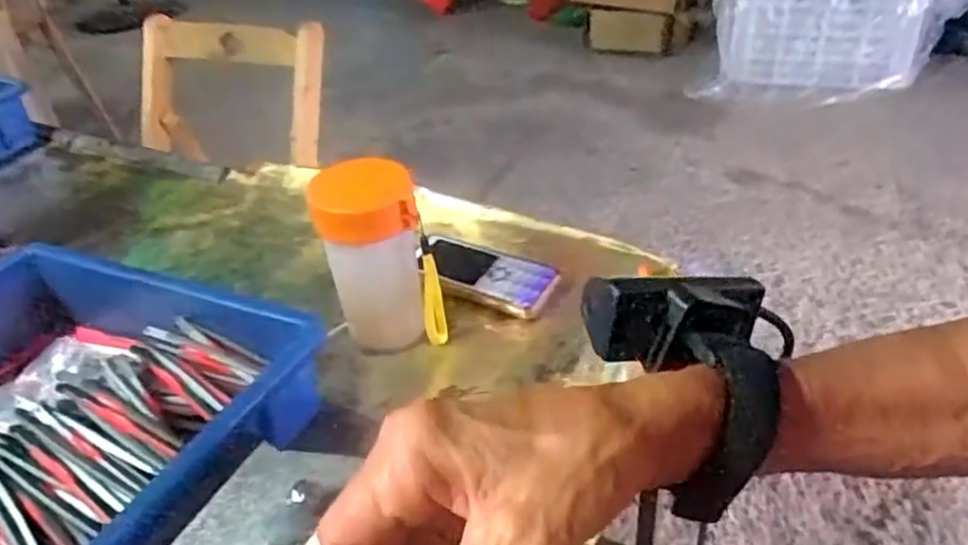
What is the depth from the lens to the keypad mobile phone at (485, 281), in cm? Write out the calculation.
Edge pixels: (425, 239), (559, 278)
Real span across the view ~ 11.2 cm
Span in pixels = sqrt((559 - 425)**2 + (278 - 239)**2) = 140 px
Focal length ~ 740 px
Depth = focal length * real span / span in pixels = 740 * 11.2 / 140 = 59.2 cm
